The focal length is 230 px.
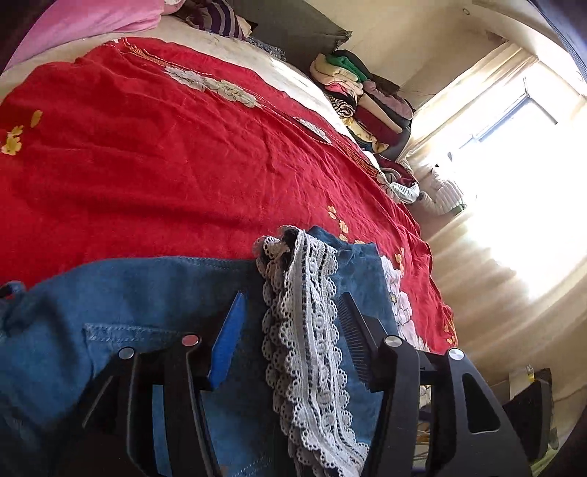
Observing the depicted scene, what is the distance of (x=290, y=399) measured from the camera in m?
0.094

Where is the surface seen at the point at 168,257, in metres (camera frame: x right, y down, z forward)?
(-0.065, 0.008, 0.106)

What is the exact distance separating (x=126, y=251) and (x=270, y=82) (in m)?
0.715

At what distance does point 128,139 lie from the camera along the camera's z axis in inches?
5.81

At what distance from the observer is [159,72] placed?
224 millimetres

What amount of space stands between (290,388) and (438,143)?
205.6cm

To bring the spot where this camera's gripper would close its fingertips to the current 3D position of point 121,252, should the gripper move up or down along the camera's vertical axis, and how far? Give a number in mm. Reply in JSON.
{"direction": "up", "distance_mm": 28}

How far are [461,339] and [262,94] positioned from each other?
5.811 feet

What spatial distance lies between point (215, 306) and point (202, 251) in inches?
1.83

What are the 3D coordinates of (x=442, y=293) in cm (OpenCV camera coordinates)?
(109.0, 37.2, 134.2)

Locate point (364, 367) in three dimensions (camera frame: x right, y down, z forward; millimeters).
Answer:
(27, 47, 73)

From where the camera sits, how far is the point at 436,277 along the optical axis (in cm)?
139.9

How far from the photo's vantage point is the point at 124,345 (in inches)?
2.70

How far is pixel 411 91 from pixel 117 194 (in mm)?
2705

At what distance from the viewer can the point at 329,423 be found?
0.095 metres

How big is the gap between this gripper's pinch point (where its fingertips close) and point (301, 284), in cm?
1.1

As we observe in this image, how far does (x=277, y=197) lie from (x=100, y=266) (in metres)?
0.197

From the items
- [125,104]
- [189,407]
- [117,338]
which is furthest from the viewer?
[125,104]

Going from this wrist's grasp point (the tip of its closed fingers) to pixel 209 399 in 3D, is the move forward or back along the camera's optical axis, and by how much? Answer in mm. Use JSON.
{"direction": "back", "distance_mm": 36}

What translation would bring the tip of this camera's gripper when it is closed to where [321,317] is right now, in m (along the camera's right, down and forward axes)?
(0.018, 0.012, 0.002)

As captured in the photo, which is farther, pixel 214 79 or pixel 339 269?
pixel 214 79

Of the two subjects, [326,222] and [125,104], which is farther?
[326,222]

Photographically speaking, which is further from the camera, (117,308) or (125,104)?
(125,104)

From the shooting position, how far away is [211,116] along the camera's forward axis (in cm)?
24.2

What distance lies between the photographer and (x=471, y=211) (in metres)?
1.261

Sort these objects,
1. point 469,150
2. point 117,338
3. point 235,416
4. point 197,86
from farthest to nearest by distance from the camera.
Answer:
point 469,150 > point 197,86 > point 235,416 > point 117,338

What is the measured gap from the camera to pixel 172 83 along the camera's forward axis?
8.68 inches
